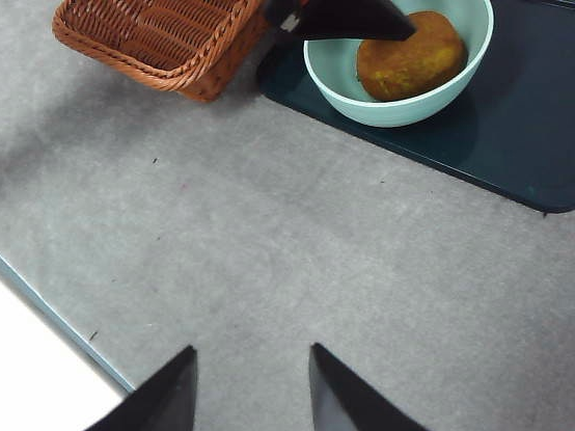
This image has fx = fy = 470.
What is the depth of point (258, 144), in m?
0.388
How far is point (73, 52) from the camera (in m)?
0.510
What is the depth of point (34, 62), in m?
0.525
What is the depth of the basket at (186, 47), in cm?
41.3
